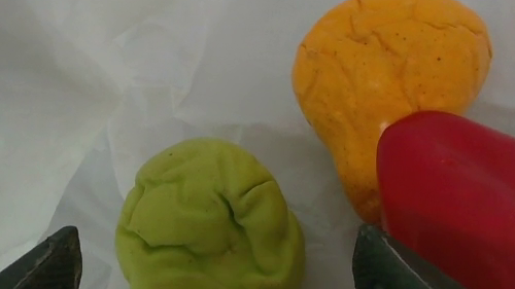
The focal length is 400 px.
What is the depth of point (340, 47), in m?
0.14
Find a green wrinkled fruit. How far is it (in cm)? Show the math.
Pixel: (207, 233)
Edges: (123, 272), (285, 201)
Size in pixels = √((285 − 123)² + (272 − 201)²) = 177 px
Real size ≈ 5.9 cm
Depth = focal length × real size / size in pixels = 400 × 5.9 / 177 = 13.3 cm
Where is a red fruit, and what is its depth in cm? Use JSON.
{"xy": [465, 203], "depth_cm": 9.7}
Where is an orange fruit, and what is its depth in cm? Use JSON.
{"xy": [391, 74], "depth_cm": 12.7}
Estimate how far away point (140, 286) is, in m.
0.13
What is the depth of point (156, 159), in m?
0.14
